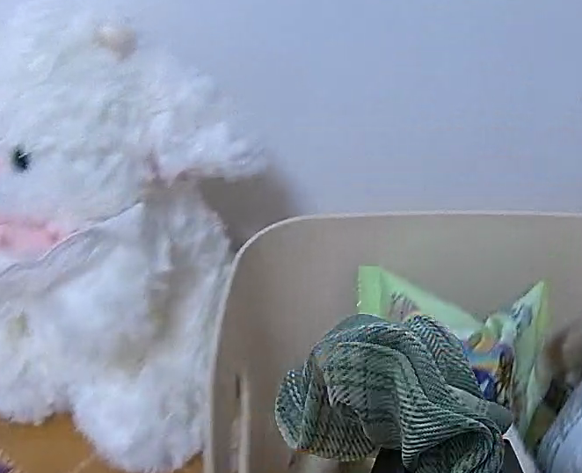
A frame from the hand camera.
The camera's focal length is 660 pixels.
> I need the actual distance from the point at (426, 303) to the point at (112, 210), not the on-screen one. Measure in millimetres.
155 millimeters.
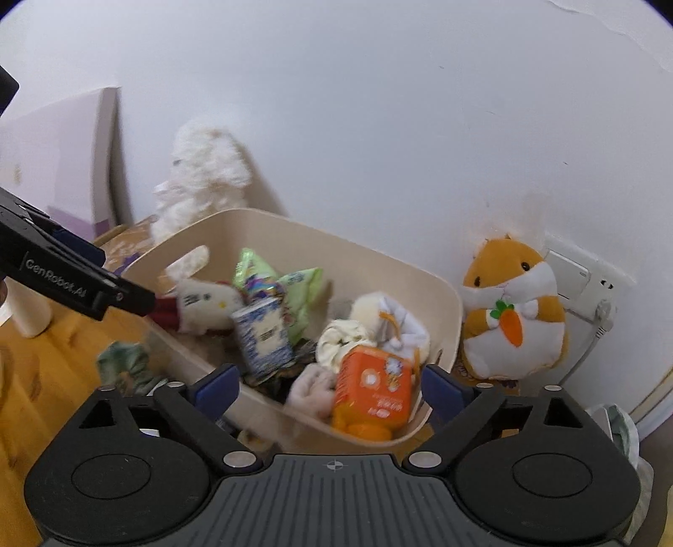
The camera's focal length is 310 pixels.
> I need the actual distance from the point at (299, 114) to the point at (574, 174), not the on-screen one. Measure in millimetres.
356 millimeters.
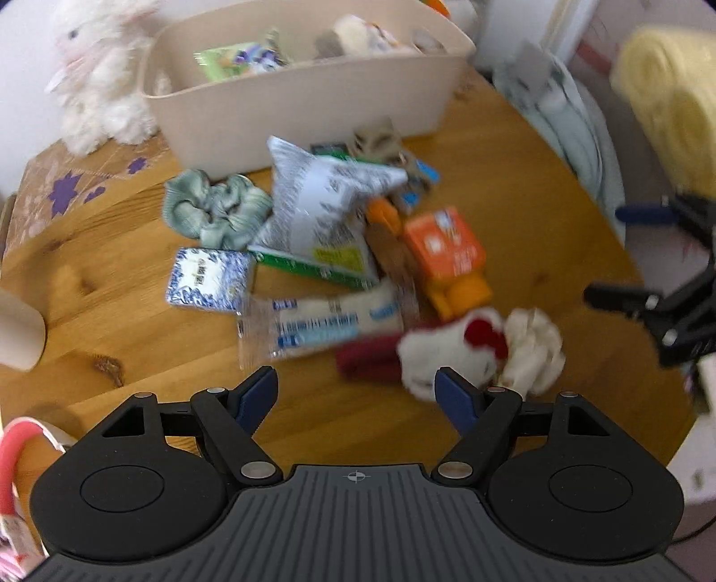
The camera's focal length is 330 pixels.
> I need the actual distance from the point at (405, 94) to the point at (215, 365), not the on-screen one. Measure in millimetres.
272 millimeters.
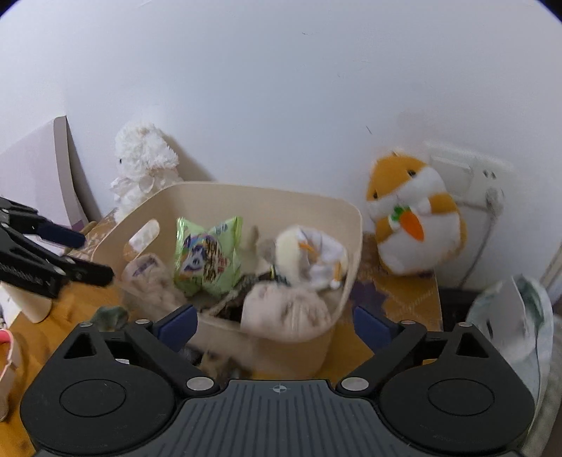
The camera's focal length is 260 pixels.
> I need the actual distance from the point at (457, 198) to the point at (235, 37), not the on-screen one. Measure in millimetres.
429 millimeters.
